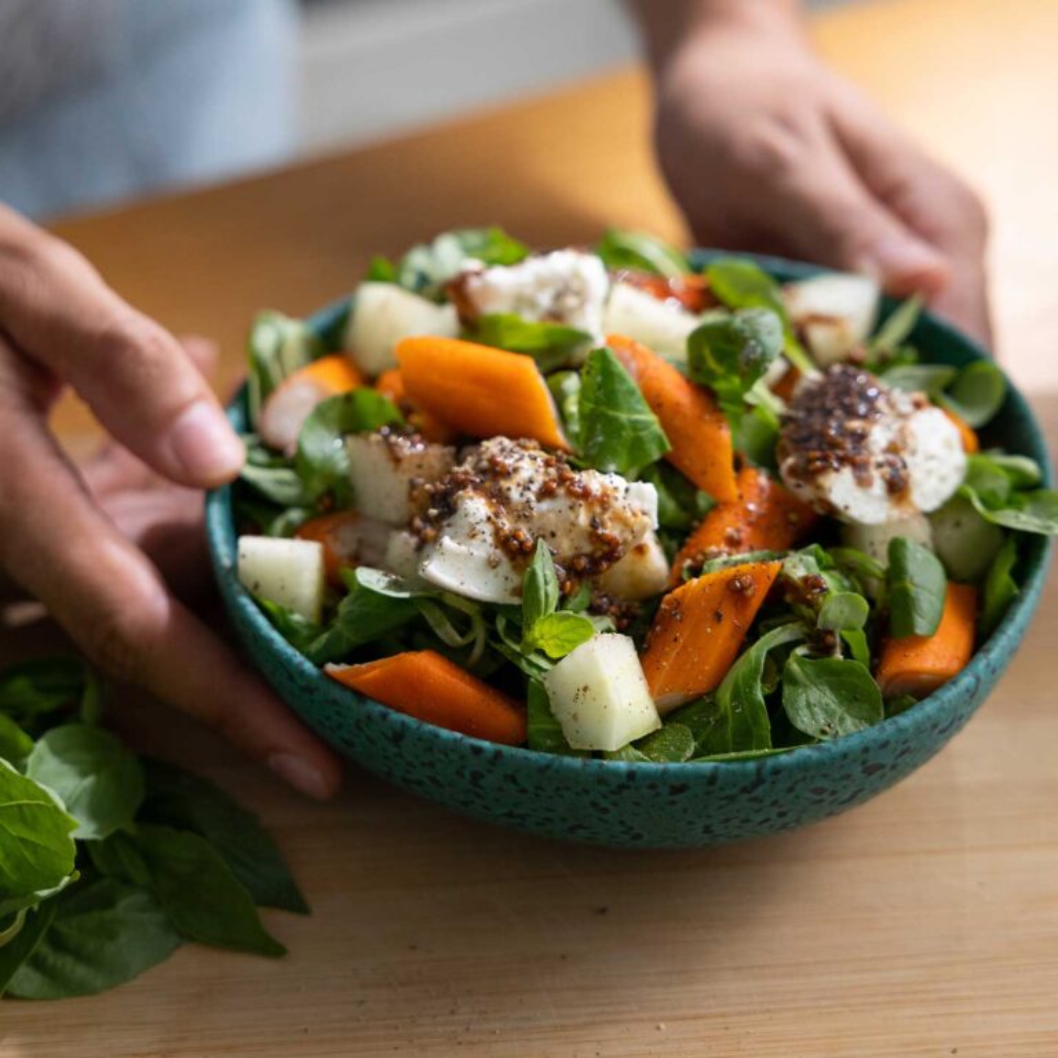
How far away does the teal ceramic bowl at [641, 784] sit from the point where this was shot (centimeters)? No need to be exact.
46 cm
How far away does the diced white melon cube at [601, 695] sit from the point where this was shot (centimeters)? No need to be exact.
46 cm
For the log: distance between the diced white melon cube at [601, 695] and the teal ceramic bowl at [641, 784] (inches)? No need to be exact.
1 in
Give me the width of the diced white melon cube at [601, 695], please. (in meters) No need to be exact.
0.02 m
